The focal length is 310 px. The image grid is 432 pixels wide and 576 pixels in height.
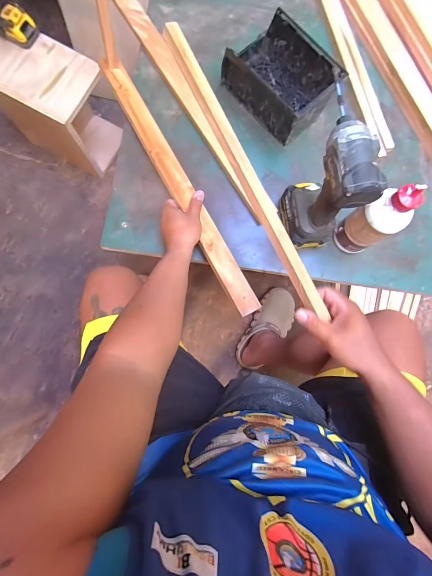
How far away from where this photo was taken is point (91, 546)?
0.174 m

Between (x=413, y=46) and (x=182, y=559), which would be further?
(x=413, y=46)

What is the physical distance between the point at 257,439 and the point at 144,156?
54.8 cm

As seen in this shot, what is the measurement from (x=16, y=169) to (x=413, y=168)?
3.892 feet

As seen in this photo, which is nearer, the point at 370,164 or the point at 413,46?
the point at 370,164

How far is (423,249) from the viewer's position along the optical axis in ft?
2.025

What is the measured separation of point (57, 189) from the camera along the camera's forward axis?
3.477 feet

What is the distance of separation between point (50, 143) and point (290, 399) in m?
1.108

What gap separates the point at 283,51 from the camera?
1.984 feet

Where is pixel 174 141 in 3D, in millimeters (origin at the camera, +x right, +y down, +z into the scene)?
(-85, -299, 627)

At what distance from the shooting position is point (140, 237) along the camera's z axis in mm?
597

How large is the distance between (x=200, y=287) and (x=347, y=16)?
764 mm

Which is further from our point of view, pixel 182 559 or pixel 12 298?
pixel 12 298

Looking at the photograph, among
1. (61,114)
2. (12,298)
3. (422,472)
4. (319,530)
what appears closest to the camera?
(319,530)

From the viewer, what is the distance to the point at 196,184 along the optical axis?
2.006 feet

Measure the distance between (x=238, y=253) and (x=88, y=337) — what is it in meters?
0.313

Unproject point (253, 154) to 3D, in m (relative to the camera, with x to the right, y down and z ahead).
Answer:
(0.075, -0.271, 0.625)

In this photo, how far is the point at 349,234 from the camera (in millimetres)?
550

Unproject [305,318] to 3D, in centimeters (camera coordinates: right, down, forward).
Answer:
(11.8, 4.0, 40.8)

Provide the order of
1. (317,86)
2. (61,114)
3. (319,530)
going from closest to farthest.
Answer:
(319,530), (317,86), (61,114)

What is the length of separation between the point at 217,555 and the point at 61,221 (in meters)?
1.084

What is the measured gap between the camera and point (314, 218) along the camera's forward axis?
508 mm

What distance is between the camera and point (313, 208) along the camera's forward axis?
51.1 centimetres
